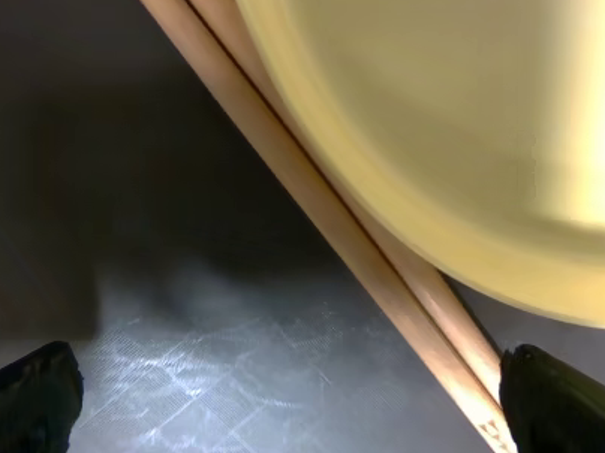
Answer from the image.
**Question:** From the fingertips, how far forward (along the gripper axis) is the yellow plate at column 361, row 75?
**Answer:** ~3.4cm.

**Question:** You're trying to reach the yellow plate at column 361, row 75. Move left or right?
**Answer:** Right.

**Question:** The yellow plate at column 361, row 75 relative to the end effector axis, up/down, as seen from the wrist camera?
**Answer:** Up: 5.1cm.

